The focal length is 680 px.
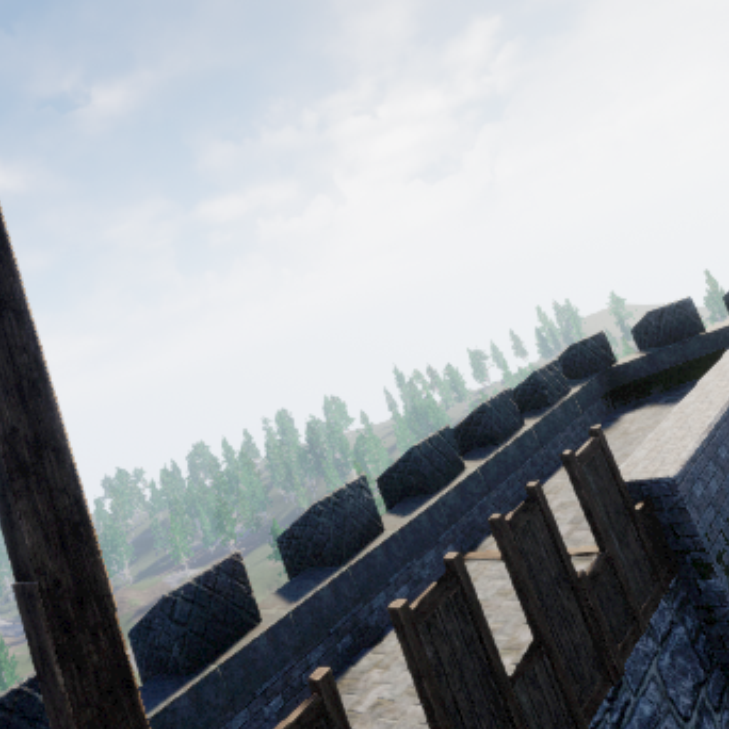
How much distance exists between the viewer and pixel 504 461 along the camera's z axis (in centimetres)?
1529

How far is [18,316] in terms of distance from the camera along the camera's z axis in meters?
3.13

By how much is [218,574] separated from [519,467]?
7.97m

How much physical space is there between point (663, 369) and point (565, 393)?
3789 mm

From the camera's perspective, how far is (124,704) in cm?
322

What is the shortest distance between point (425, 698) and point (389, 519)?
6.49m

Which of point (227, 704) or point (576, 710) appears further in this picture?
point (227, 704)

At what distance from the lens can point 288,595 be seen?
1069 centimetres

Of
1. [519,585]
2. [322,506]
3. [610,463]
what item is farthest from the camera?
[322,506]

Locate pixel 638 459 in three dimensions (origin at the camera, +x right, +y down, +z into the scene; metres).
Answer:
(4.10, 1.31, 11.85)

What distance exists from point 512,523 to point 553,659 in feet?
4.28

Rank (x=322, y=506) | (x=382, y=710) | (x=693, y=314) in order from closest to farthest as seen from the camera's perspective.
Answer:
(x=382, y=710)
(x=322, y=506)
(x=693, y=314)

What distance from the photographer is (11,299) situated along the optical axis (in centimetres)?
312

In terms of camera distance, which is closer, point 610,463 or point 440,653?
point 440,653

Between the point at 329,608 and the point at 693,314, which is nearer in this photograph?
the point at 329,608

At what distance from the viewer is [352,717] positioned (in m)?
9.25

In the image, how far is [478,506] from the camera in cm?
1415

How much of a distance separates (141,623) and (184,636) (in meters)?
0.77

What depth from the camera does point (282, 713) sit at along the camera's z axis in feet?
31.6

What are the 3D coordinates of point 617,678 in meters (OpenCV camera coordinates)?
(2.64, 3.31, 8.79)

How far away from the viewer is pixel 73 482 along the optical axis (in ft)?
10.5

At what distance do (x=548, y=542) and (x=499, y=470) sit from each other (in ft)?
21.4

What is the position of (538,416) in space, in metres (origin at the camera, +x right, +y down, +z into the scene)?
(3.90, 1.03, 17.37)
